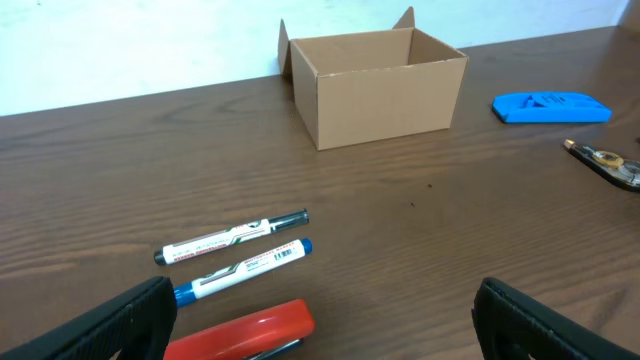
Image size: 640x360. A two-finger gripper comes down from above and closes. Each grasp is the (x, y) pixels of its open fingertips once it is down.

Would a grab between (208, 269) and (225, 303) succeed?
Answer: Yes

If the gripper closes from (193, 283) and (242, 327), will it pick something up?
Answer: No

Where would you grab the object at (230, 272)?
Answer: [[245, 257], [257, 289]]

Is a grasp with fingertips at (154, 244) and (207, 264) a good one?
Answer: No

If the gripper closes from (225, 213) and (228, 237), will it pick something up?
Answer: No

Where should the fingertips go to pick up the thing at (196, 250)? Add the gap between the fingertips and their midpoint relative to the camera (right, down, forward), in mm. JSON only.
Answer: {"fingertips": [[229, 226], [245, 254]], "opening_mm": 39, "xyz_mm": [-78, 54, 300]}

